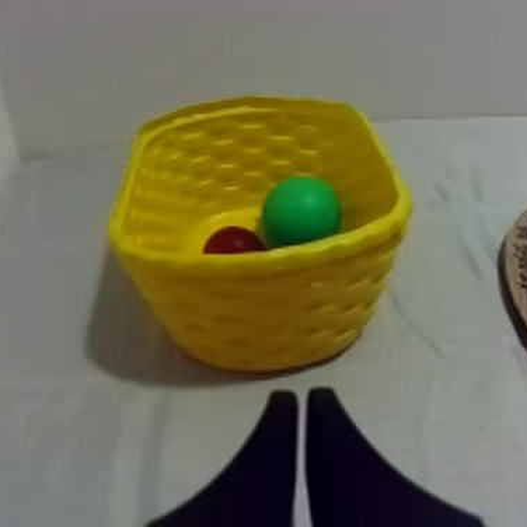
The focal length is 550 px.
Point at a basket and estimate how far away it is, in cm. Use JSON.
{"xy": [259, 267], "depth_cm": 28.2}
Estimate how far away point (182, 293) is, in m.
0.296
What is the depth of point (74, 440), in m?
0.317
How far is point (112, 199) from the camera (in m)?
0.546
